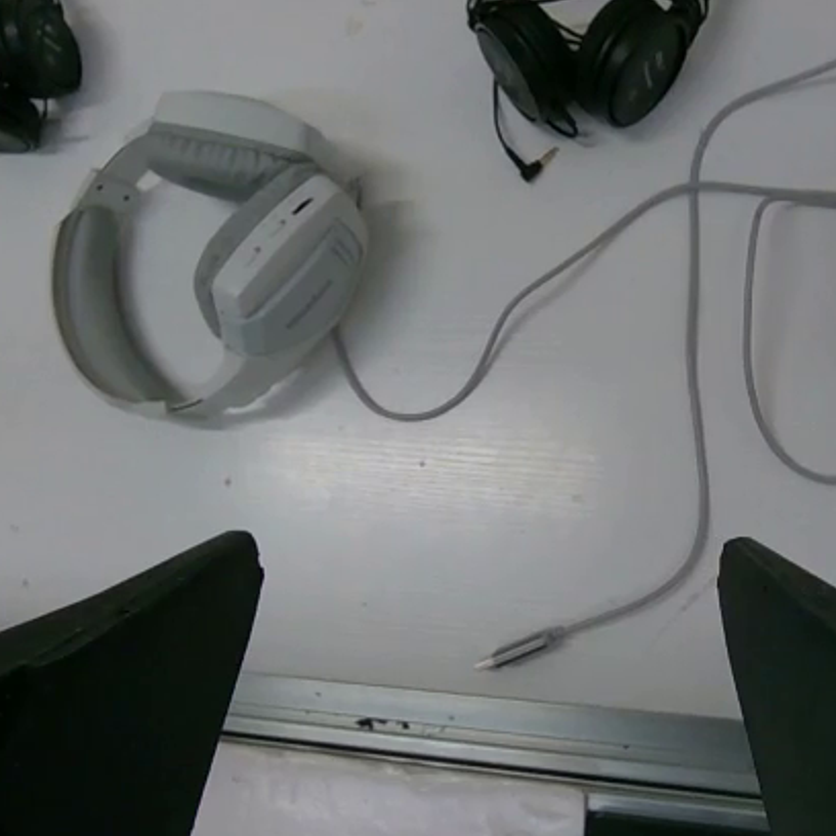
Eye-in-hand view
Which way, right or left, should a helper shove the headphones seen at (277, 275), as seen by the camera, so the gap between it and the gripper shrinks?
right

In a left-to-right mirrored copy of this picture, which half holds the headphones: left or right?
right

